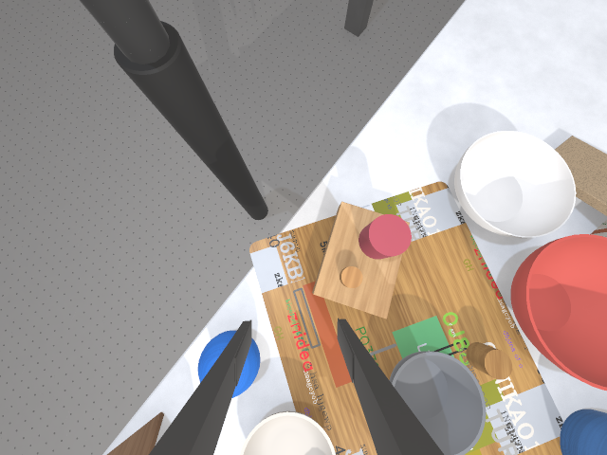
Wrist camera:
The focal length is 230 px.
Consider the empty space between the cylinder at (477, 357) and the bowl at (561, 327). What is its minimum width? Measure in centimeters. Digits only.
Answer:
2.4
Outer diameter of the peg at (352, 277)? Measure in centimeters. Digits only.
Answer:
2.1
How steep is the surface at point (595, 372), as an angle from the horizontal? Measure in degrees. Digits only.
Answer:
63
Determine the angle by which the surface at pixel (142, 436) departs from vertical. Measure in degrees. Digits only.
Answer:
28
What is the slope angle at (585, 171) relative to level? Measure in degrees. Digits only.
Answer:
15
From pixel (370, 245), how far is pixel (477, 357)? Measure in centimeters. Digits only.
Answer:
16.5
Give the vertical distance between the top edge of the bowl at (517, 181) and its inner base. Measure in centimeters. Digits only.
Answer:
3.4
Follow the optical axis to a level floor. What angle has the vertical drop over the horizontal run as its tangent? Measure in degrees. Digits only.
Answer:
78
